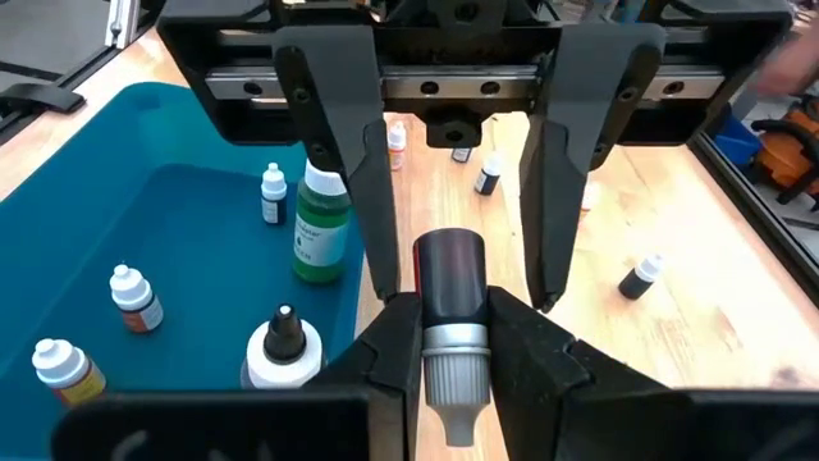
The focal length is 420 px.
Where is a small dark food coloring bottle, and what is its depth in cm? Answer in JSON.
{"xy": [644, 274], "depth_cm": 33.0}
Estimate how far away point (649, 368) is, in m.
0.302
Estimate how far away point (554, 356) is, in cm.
6.8
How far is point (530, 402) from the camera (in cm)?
7.2
